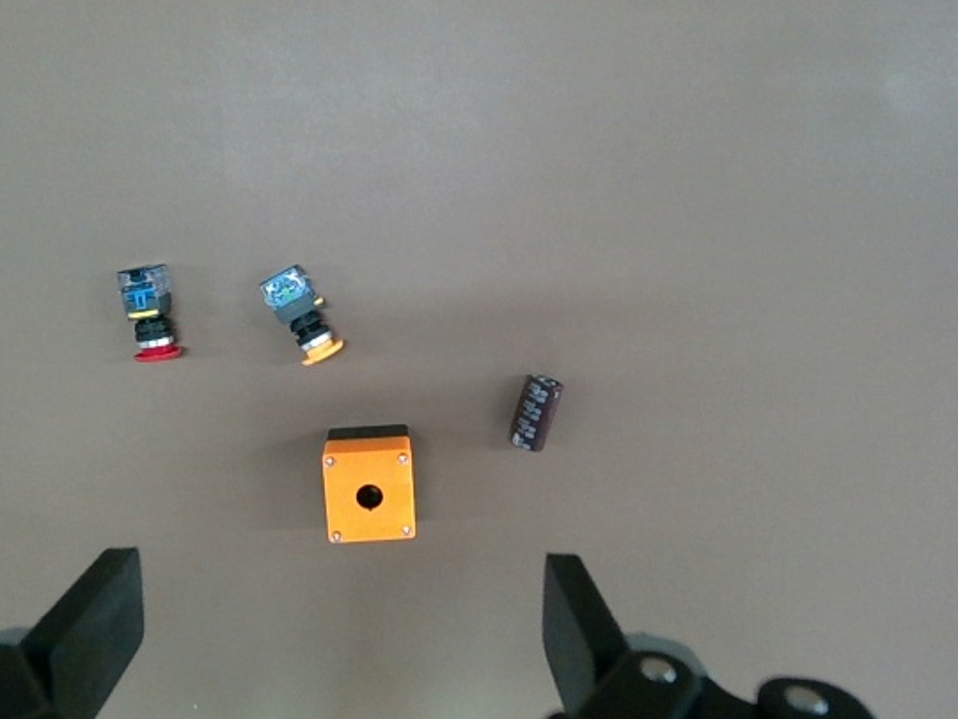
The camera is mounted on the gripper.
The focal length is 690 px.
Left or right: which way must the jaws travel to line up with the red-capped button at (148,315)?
left
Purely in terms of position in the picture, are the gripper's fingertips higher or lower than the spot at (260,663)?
higher
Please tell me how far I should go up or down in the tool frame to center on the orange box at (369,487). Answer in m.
0.126 m down
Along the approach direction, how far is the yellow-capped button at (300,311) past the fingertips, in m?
0.410 m
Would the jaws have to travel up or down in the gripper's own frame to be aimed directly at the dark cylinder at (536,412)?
down
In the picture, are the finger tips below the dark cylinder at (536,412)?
yes
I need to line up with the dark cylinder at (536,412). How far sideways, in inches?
5.4 in right
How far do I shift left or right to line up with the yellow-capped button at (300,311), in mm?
63 mm left
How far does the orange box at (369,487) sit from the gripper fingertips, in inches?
16.4 in
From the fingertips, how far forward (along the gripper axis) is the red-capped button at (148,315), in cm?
39.9 cm
